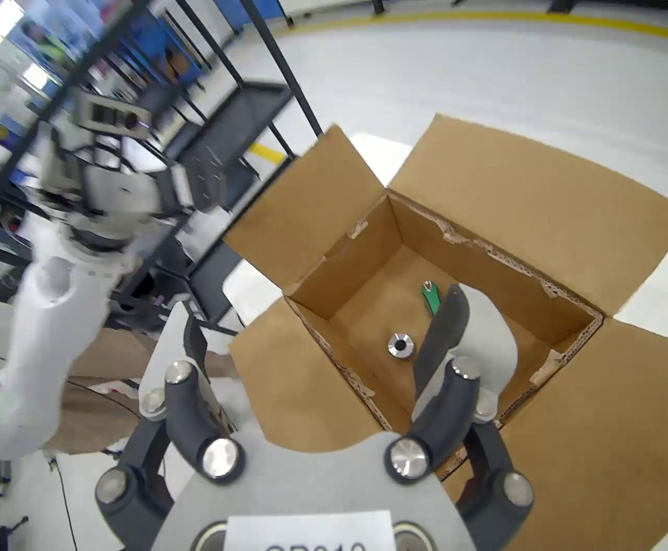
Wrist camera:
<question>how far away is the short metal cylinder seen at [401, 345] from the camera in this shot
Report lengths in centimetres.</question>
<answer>40.0 centimetres.</answer>
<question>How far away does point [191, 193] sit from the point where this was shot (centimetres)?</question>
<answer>23.2 centimetres.</answer>
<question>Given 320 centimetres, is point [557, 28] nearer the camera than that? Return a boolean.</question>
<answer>True</answer>
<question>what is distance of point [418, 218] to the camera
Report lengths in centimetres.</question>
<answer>37.0 centimetres.</answer>
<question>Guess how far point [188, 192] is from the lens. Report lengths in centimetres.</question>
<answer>23.2 centimetres.</answer>
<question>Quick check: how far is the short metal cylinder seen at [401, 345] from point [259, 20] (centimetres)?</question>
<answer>72.3 centimetres.</answer>
